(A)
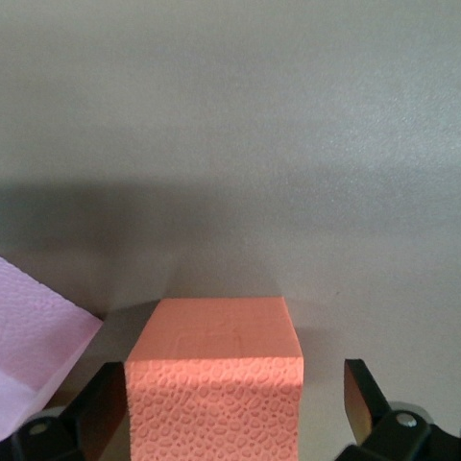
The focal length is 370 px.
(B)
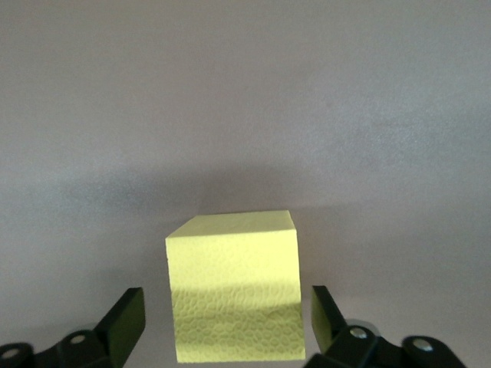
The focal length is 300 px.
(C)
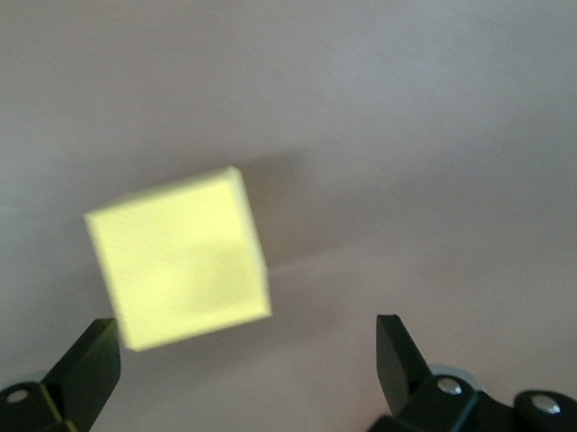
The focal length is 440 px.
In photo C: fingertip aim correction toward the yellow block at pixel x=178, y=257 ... left: 2.9 cm / up: 2.0 cm
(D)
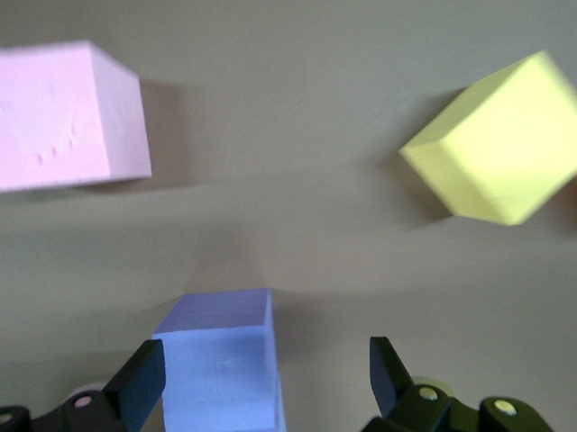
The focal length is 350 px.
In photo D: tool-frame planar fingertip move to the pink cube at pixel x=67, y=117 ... left: 9.5 cm / up: 10.7 cm
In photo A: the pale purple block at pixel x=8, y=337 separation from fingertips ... 8.9 cm
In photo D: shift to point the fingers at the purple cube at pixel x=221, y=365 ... left: 2.3 cm / down: 1.5 cm
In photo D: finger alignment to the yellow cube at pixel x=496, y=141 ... right: 11.4 cm / up: 9.6 cm
